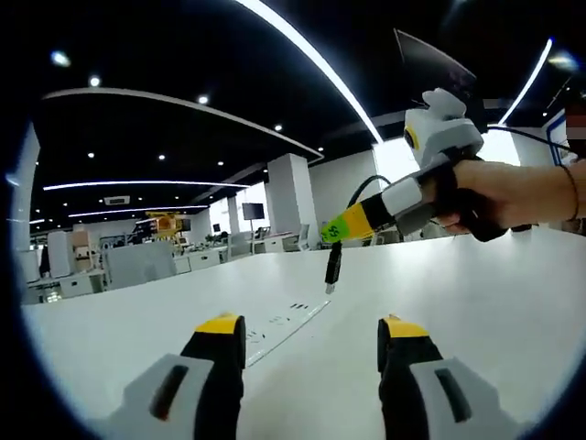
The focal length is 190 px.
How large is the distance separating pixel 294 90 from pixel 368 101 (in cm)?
134.6

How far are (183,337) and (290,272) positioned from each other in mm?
329

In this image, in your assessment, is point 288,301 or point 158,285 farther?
point 158,285

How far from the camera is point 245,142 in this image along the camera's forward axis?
373.4cm

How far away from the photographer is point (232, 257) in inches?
90.36

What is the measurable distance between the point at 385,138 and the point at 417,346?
5086 mm

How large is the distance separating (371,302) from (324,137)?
4.391 metres

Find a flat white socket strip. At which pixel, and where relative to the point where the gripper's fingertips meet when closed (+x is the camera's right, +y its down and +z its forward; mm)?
(286, 323), offset (-24, 66, 85)

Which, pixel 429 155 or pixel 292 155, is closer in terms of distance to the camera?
pixel 429 155

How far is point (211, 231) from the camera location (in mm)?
5874

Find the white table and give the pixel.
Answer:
(476, 302)

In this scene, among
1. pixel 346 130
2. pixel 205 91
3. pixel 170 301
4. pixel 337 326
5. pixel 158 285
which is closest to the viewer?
pixel 337 326

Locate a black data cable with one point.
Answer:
(333,264)

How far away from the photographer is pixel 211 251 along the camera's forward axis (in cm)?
205.3

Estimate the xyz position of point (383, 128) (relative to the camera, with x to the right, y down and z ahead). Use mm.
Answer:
(1732, -2227, 3803)

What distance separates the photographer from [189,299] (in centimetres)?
32.1

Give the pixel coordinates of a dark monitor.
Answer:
(430, 60)

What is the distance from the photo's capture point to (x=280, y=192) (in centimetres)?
433.2

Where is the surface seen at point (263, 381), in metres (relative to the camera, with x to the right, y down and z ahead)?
(-0.034, 0.118, 0.108)

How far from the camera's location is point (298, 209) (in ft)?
13.490

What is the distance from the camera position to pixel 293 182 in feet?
13.641
